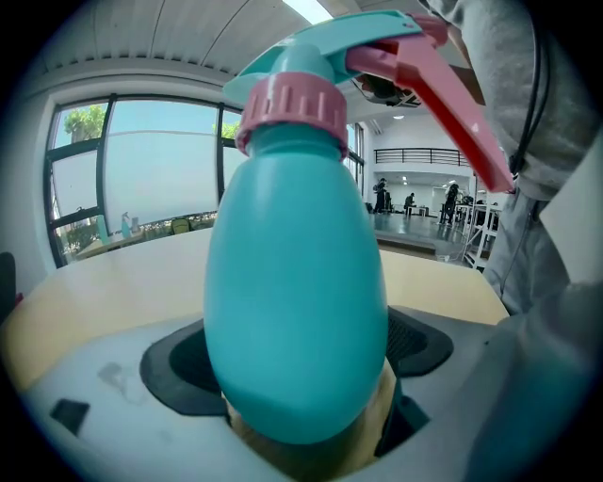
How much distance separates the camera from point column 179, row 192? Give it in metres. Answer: approximately 1.6 m
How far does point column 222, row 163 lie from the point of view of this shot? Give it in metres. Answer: approximately 1.9 m
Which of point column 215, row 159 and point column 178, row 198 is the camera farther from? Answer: point column 215, row 159
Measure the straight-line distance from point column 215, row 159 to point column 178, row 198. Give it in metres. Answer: approximately 0.8 m
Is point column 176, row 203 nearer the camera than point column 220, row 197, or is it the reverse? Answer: point column 176, row 203
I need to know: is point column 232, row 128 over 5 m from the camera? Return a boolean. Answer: false
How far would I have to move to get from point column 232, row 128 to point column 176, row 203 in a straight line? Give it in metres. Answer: approximately 1.5 m
